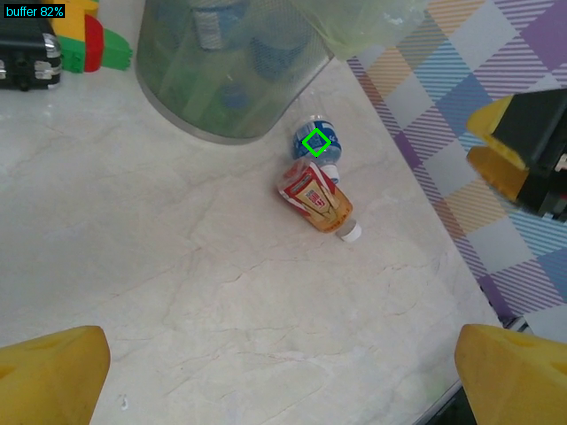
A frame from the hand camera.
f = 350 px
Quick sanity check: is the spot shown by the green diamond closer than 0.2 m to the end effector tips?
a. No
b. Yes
a.
